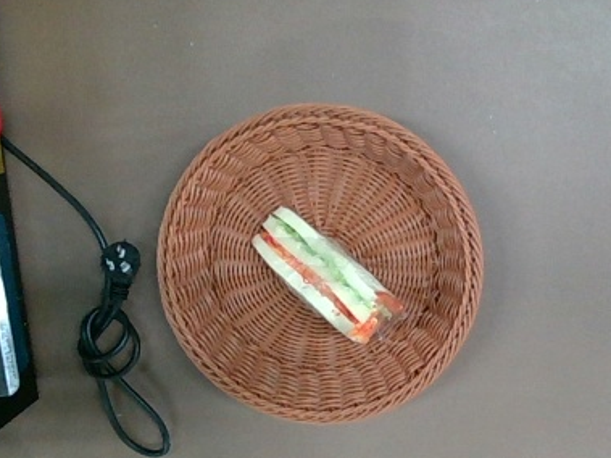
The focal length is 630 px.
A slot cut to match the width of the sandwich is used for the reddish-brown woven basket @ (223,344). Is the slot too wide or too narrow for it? too narrow
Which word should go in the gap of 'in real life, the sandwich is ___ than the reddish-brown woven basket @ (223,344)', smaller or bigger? smaller
